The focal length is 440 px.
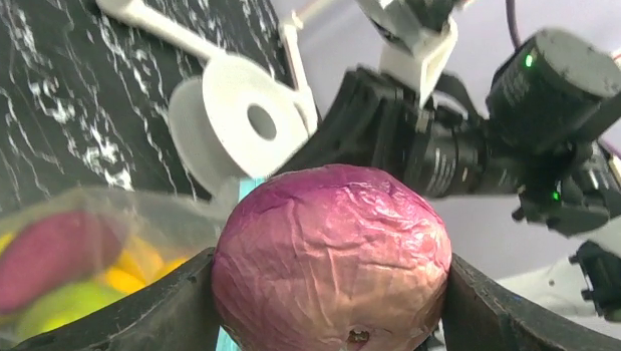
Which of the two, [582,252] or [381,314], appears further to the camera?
[582,252]

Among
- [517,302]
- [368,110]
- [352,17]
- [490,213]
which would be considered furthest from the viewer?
[352,17]

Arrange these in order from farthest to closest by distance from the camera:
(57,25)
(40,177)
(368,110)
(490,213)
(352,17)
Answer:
(352,17)
(490,213)
(57,25)
(40,177)
(368,110)

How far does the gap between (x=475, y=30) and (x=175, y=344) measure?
80.5cm

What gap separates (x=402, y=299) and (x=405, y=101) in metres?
0.167

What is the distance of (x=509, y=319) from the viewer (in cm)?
7.8

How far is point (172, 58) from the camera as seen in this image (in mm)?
602

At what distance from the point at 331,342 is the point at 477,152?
0.683 ft

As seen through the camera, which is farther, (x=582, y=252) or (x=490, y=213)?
(x=490, y=213)

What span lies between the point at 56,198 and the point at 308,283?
370mm

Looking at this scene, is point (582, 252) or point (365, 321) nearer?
point (365, 321)

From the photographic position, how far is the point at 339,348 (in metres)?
0.109

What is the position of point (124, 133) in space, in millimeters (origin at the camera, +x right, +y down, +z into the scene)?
(-201, -45, 487)

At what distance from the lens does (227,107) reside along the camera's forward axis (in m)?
0.538

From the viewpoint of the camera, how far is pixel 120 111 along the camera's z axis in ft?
1.630

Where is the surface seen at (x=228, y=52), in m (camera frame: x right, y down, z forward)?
(-0.130, -0.196, 0.716)

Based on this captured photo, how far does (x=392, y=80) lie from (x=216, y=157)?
0.997ft

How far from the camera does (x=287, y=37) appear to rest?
0.860m

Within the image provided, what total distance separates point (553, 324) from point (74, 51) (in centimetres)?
52.6

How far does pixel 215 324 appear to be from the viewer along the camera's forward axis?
0.117 meters

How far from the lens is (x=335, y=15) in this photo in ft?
2.961

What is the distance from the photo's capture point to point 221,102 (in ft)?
1.752

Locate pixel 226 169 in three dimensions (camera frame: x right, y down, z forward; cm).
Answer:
(-9.9, -0.6, 52.5)
